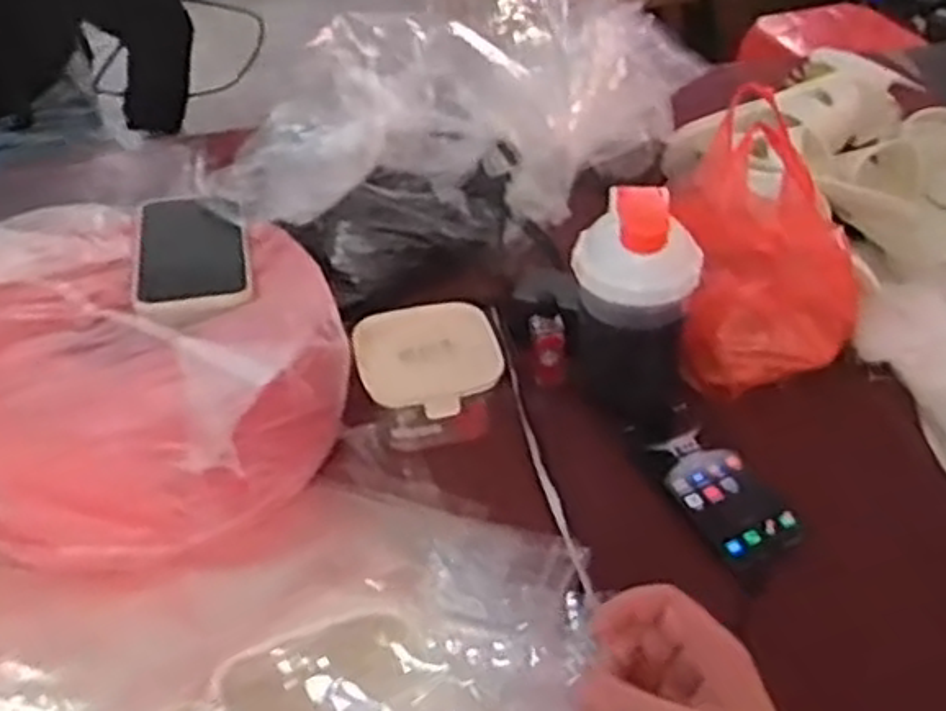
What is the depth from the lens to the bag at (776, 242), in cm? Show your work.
Opposite edges: (751, 83), (774, 382)
True size across the line of sight ≈ 26.4 cm
Size in pixels = √((774 − 751)² + (382 − 83)²) = 300 px
Focal length ≈ 980 px
Depth = focal length × true size / size in pixels = 980 × 26.4 / 300 = 86.2 cm
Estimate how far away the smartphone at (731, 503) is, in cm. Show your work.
Opposite edges: (669, 440), (776, 556)
True size across the line of sight ≈ 12.3 cm
Size in pixels = √((776 − 669)² + (556 − 440)²) = 158 px
Depth = focal length × true size / size in pixels = 980 × 12.3 / 158 = 76.3 cm
